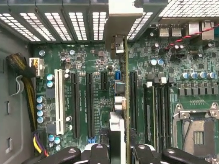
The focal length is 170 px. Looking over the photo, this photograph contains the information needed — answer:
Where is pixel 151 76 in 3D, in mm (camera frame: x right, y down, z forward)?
(59, -8, 235)

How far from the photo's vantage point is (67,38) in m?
0.211

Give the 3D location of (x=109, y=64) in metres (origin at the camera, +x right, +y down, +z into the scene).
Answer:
(0.000, -0.025, 0.236)

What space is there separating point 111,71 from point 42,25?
0.353 ft

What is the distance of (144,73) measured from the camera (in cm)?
23.9

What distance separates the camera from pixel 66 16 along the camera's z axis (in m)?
0.146

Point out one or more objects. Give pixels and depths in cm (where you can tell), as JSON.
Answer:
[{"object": "motherboard", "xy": [100, 96], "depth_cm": 23.3}, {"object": "gpu", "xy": [120, 108]}]

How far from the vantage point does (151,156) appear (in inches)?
3.78

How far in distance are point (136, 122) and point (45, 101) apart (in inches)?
5.18

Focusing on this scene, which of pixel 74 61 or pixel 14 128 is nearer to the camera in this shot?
pixel 14 128

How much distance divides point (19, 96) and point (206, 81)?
0.259 metres

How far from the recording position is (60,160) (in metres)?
0.089

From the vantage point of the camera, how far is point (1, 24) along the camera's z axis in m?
0.153

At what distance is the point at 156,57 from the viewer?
24.2 centimetres

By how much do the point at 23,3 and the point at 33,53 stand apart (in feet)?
0.381

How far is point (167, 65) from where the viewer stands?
0.796 ft

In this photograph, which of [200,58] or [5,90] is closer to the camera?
[5,90]
